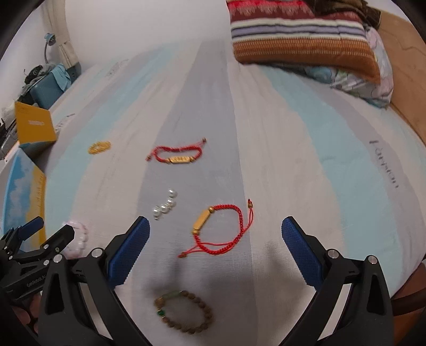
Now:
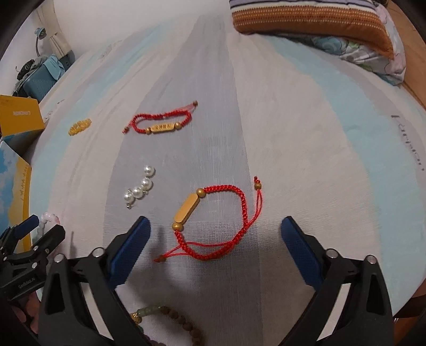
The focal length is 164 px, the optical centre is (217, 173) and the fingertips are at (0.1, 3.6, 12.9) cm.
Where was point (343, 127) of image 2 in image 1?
[320, 158]
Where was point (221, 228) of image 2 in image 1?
[225, 233]
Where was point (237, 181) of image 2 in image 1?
[236, 201]
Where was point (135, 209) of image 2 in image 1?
[161, 220]
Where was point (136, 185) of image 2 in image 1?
[162, 202]
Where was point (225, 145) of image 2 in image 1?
[228, 176]
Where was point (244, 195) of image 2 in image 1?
[241, 212]
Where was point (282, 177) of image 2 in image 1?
[268, 199]
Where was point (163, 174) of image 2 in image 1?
[183, 196]
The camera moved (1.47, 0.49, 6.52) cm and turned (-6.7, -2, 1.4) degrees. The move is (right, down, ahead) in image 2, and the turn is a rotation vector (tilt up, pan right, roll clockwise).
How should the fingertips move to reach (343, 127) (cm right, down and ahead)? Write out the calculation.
In image 1: (320, 158)
Lens distortion: too large to triangulate
Depth ≈ 16.8 cm
Right of the camera ≈ 17.2 cm
Down from the camera ≈ -6.3 cm
Offset = (right, down, depth) - fingertips = (17.2, -6.3, 16.8) - (0.1, 3.6, 12.9) = (17.1, -9.9, 3.9) cm
Between the fingers? no
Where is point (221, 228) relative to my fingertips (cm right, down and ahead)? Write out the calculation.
In image 1: (225, 233)
Lens distortion: too large to triangulate
Depth ≈ 12.6 cm
Right of the camera ≈ 0.3 cm
Down from the camera ≈ 4.4 cm
Offset = (right, down, depth) - fingertips = (0.3, 4.4, 12.6) - (0.1, 3.6, 12.9) = (0.2, 0.8, -0.3) cm
Between the fingers? yes
